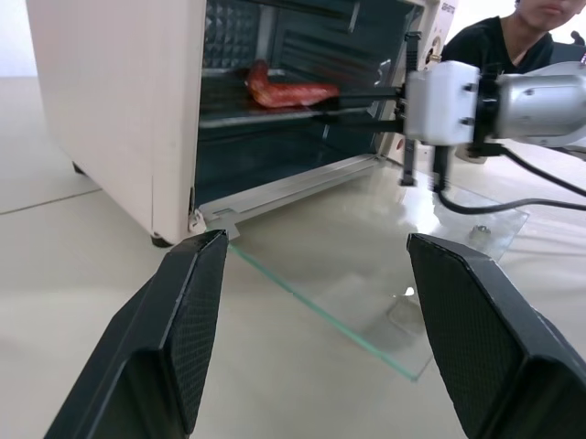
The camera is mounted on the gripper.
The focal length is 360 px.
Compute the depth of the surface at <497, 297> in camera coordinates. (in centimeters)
The depth of the surface at <497, 297> is 6.5 centimeters.

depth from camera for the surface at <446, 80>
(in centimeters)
The surface at <446, 80> appears at a camera distance of 22.8 centimeters.

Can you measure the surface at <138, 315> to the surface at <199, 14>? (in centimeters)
The distance separating the surface at <138, 315> and the surface at <199, 14> is roughly 15.0 centimeters.

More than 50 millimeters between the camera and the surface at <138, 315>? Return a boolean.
true

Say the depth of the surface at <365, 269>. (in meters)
The surface at <365, 269> is at a depth of 0.263 meters.

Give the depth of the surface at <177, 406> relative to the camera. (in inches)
The range from the camera to the surface at <177, 406> is 2.5 inches.

